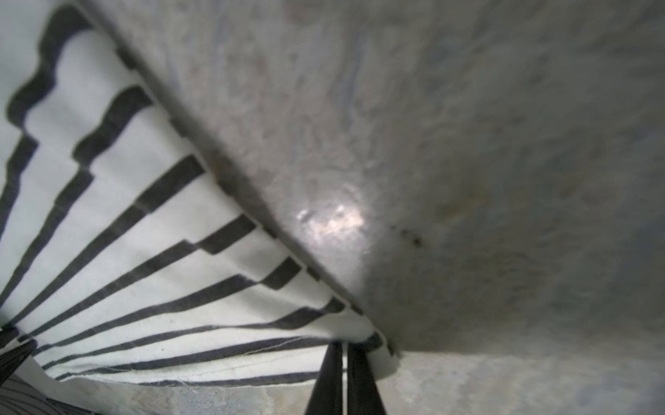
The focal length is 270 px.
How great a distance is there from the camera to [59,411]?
23.50 inches

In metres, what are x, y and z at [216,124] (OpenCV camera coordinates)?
(-0.028, -0.019, 0.066)

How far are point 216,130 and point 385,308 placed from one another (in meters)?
0.066

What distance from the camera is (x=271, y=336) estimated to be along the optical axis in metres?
0.104

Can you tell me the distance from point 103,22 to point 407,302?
97 millimetres

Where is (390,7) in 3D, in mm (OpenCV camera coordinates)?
(9, -30, 43)

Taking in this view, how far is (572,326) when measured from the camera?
0.207ft

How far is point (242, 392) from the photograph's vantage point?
0.165 m

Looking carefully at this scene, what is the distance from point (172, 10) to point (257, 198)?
0.138 ft

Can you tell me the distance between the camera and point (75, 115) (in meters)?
0.064

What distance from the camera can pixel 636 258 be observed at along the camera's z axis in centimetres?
5.0

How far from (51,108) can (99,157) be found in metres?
0.013

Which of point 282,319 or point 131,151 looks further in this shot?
point 282,319

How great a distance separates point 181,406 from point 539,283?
282 mm

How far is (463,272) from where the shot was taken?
65mm

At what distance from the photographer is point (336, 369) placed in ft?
0.259

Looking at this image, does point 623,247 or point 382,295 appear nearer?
point 623,247

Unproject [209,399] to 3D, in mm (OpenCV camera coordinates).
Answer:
(-86, 126, 195)

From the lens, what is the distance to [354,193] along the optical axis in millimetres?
64

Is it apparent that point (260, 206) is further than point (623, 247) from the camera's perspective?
Yes
